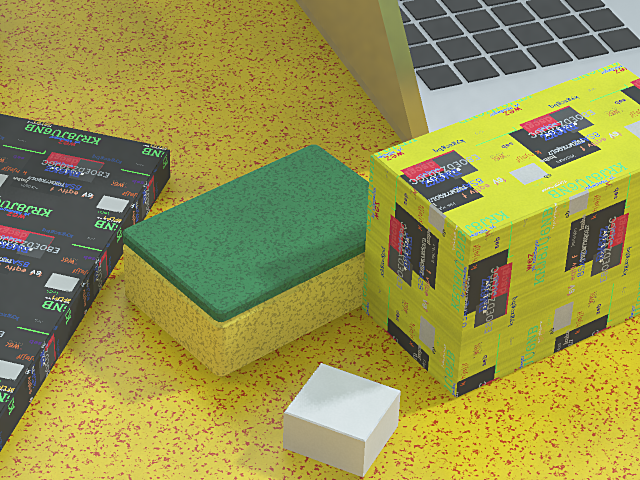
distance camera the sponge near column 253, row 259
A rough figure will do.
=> 76 cm
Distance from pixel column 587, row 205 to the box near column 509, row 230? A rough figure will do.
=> 4 cm
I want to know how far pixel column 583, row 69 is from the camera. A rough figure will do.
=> 92 cm
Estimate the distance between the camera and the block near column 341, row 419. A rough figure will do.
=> 72 cm
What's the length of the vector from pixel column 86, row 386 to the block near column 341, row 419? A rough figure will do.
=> 10 cm
